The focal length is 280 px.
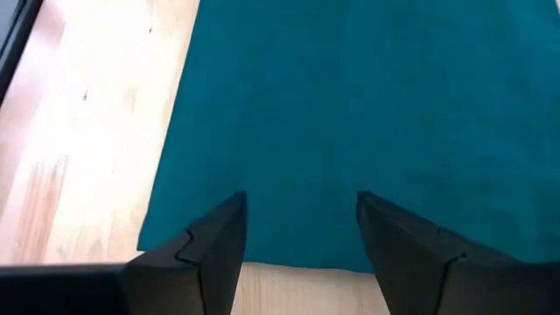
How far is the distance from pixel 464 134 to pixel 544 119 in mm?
37

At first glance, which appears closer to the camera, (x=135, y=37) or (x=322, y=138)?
(x=322, y=138)

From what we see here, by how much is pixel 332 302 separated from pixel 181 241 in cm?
9.2

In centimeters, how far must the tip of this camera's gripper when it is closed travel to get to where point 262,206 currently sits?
5.0

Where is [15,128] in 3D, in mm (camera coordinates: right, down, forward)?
(-214, -24, 229)

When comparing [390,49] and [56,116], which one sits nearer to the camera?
[390,49]

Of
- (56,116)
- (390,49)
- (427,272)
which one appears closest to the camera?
(427,272)

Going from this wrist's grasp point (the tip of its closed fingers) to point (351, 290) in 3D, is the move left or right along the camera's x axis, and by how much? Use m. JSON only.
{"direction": "right", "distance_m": 0.023}

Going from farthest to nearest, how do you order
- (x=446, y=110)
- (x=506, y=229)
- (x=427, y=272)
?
1. (x=446, y=110)
2. (x=506, y=229)
3. (x=427, y=272)

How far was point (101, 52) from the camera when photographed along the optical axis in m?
0.24

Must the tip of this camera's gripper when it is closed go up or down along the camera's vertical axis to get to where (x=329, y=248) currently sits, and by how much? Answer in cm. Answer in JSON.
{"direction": "down", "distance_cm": 2.6}

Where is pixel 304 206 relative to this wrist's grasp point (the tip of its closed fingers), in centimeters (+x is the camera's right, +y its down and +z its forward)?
(0.3, 0.7, 4.0)

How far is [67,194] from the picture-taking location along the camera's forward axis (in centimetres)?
19.0

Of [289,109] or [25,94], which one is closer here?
[289,109]

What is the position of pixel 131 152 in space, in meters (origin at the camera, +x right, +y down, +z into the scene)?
(-0.099, -0.003, 0.190)

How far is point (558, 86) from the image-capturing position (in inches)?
5.58

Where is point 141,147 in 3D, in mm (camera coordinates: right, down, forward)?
(-92, -6, 190)

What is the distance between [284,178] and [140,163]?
3.87 inches

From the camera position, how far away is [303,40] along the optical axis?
0.19m

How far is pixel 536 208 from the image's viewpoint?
12.5 cm

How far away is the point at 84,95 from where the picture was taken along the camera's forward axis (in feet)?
0.73

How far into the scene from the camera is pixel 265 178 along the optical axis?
160mm

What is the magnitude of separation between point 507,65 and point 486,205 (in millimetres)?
80

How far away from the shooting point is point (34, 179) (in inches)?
7.97

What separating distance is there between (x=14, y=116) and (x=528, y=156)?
0.36m

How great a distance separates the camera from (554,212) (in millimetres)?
123

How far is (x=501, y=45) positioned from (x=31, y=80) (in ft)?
1.16
